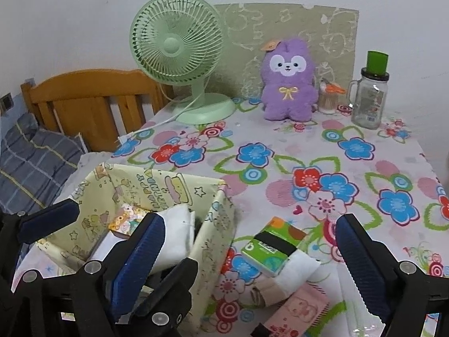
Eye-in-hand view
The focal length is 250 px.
which is narrower irl: the purple plush or the pink packet? Answer: The pink packet.
Tell me: is the green desk fan closer to or farther from the camera than the pink packet? Answer: Farther.
State whether the purple plush lies to the right or left of the green desk fan as seen in the image. Answer: Right.
Which side of the image would the pink packet move toward on its way to the green desk fan, the left or the right? Answer: Left.
which way does the green desk fan move in the image to get to the pink packet, up or down? Answer: Down.
To bring the purple plush over to the green desk fan, does the robot need to move it down or up in the image? Answer: Up.
